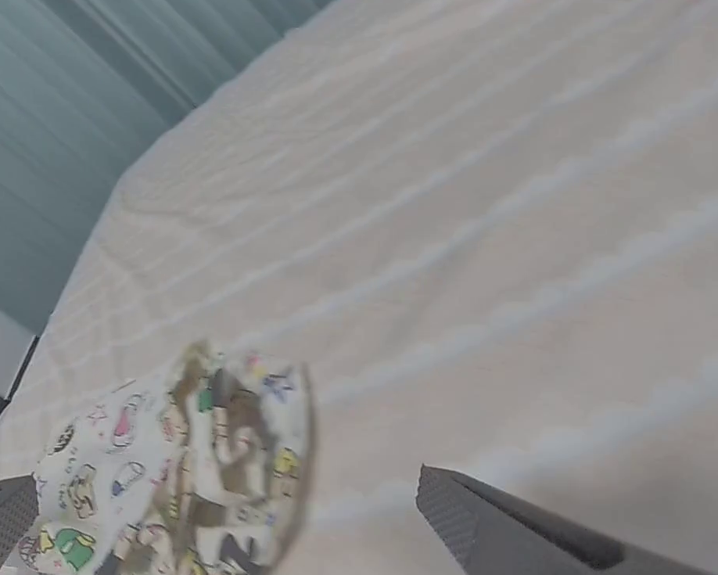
pixel [261, 253] depth estimate:
42.4 centimetres
lens-to-pixel [37, 228] distance:
146.7 centimetres
point-to-point distance pixel [497, 362]–pixel [431, 239]:
11.4 centimetres
depth of pixel [526, 185]:
29.2 centimetres
farther of pixel [497, 362] and pixel [431, 239]:
Pixel [431, 239]
distance from camera to pixel [76, 366]:
50.2 centimetres
pixel [526, 185] → pixel [37, 228] length:
198.5 centimetres
